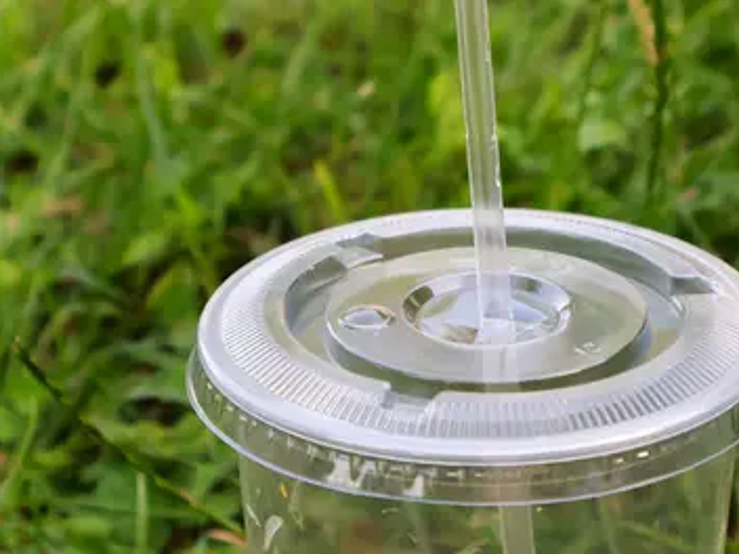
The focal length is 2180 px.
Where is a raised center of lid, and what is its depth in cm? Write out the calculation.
Position in the image: (448, 320)
Edge pixels: (326, 320), (645, 320)
Size in the image = 645 - 326 = 319 px
True size ≈ 5.5 cm
Depth = focal length × true size / size in the image = 2180 × 5.5 / 319 = 37.6 cm
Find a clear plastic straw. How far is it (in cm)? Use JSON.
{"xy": [475, 76], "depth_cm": 37.9}
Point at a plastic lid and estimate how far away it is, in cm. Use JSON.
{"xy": [462, 403], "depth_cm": 33.7}
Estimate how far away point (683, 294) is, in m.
0.380
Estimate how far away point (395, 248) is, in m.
0.405
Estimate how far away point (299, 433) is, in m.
0.336
